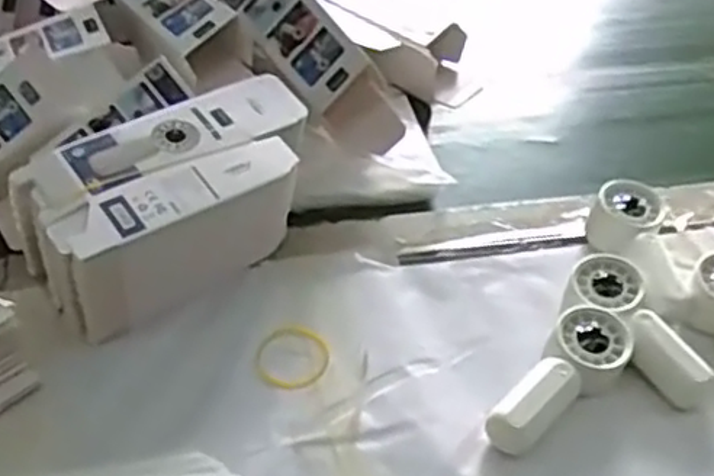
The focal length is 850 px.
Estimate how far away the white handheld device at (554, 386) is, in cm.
50.3
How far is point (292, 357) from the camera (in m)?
0.537
